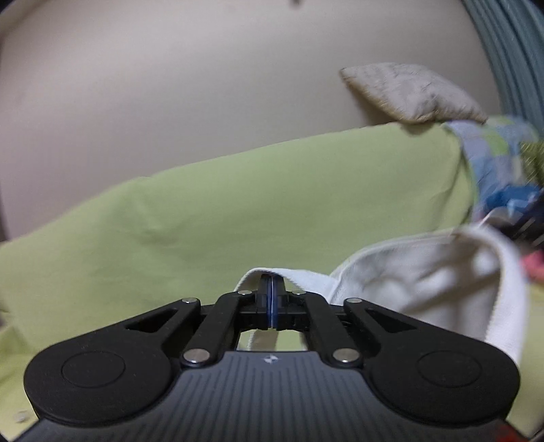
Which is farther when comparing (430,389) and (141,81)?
(141,81)

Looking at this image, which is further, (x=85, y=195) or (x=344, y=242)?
(x=85, y=195)

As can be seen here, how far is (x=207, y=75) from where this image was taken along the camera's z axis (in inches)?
31.63

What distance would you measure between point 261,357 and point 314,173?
54.6 centimetres

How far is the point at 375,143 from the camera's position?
23.69 inches

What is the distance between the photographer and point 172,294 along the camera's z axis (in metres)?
0.587

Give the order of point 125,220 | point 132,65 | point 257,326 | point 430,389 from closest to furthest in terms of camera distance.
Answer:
point 430,389
point 257,326
point 125,220
point 132,65

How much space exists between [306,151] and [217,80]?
50.3 cm

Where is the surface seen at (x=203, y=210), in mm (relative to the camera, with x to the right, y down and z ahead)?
(-159, -30, 557)

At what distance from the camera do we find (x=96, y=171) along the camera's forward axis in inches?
32.30

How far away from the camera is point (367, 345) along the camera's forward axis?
0.074 metres

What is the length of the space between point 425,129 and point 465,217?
295mm

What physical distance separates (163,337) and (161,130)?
3.047 feet

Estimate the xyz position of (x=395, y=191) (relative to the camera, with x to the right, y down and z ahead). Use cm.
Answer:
(31.0, -8.4, 59.9)

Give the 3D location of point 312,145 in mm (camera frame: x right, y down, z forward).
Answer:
(94, -191, 597)

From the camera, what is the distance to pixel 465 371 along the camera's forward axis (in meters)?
0.045

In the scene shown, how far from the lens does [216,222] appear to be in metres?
0.563

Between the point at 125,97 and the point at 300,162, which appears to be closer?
the point at 300,162

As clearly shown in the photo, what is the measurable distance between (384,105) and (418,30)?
65.6 centimetres

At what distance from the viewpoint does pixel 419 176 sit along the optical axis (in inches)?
23.59

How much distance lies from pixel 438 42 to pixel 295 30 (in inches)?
30.08

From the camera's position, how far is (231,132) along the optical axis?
0.863 m

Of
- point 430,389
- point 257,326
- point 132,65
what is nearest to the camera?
point 430,389
